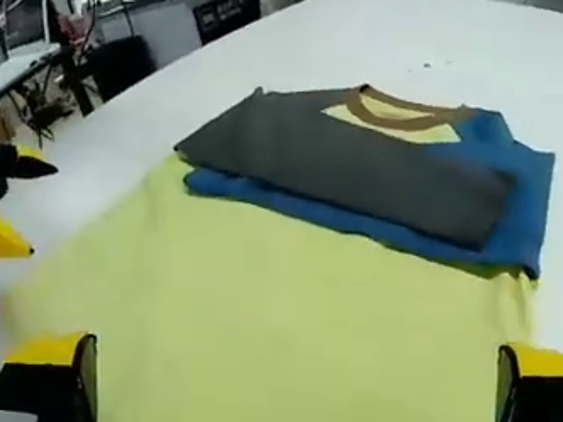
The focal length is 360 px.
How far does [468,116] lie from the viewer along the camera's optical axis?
1.028ft

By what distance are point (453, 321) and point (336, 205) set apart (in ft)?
0.398

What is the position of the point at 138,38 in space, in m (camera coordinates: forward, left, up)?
(2.172, 1.027, 1.203)

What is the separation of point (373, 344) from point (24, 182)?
489 millimetres

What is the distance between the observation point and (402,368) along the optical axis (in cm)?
16.8

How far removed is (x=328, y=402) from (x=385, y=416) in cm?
3.0

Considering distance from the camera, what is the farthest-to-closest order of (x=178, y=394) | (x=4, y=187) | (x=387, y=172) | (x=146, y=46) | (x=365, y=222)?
(x=146, y=46) → (x=4, y=187) → (x=387, y=172) → (x=365, y=222) → (x=178, y=394)

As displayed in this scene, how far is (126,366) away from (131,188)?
0.641ft

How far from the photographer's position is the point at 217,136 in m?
0.354

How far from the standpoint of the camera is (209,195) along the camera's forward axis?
1.003 feet

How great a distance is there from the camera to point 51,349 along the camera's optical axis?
0.081m

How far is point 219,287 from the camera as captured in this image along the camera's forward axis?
0.231 metres

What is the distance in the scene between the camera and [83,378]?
7.8cm

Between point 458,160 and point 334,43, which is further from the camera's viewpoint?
point 334,43

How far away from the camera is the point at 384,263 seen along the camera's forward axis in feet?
0.723

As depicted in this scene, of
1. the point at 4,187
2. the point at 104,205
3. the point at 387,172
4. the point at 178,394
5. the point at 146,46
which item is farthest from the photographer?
the point at 146,46

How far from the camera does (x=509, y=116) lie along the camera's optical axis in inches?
12.29

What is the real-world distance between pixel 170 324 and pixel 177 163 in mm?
183

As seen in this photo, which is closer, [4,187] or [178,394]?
[178,394]

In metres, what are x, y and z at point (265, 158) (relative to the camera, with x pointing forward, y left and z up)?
(0.316, 0.014, 0.047)

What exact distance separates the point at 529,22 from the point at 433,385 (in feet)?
2.549

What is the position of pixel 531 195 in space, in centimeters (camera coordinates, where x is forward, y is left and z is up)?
(22.0, -18.6, 0.8)

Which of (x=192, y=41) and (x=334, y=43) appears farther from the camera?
(x=192, y=41)
